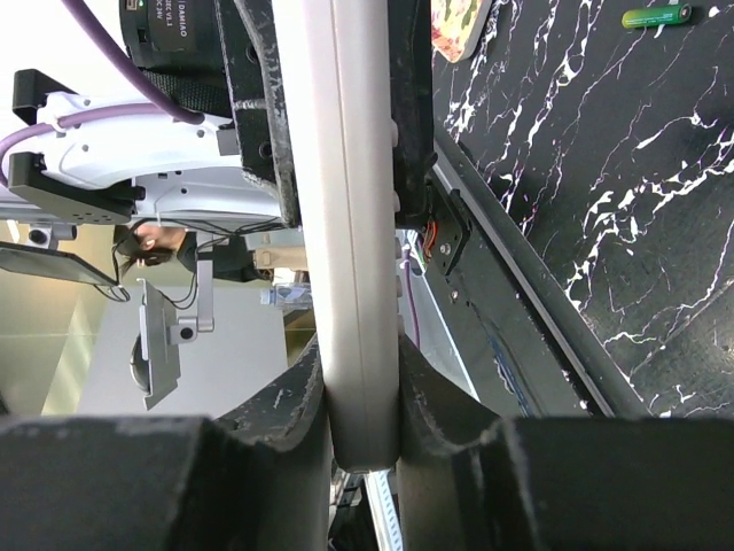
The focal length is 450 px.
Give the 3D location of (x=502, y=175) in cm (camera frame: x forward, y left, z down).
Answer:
(43.9, -12.9, -10.3)

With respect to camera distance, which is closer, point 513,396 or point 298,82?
point 298,82

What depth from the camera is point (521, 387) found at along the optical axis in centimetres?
40.7

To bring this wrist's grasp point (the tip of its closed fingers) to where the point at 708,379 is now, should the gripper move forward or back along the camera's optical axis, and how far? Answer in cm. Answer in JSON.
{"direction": "forward", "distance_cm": 10.1}

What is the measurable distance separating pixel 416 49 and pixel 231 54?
0.059 metres

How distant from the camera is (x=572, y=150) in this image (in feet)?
1.147

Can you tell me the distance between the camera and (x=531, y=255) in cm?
39.9

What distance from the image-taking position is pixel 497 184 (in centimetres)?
44.9

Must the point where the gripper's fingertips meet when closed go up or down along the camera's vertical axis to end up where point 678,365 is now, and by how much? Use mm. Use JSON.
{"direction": "down", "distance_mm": 32}

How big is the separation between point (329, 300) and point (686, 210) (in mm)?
265

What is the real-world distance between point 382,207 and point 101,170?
0.326 meters

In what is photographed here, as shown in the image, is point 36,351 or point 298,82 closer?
point 298,82

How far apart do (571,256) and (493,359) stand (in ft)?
0.444

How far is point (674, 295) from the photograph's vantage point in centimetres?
26.9

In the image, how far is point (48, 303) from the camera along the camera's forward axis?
9.984 feet

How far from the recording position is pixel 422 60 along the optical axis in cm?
14.6

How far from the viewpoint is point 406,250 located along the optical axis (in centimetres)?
65.4

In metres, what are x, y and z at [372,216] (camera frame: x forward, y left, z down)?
(0.082, 0.000, -0.012)

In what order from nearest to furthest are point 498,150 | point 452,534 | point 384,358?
point 452,534
point 384,358
point 498,150

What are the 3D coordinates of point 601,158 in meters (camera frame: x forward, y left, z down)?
(0.324, -0.167, -0.088)

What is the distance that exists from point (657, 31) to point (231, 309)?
8.667 ft

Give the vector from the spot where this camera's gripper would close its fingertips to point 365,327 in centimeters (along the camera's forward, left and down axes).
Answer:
(-5.8, -0.1, -1.0)

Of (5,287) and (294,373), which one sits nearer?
(294,373)

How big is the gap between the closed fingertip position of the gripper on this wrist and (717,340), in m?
0.217

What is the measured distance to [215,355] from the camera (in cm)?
249.2

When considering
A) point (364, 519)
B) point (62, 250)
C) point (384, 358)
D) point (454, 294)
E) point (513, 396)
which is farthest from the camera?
point (364, 519)

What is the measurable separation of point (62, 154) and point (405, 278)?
43.8cm
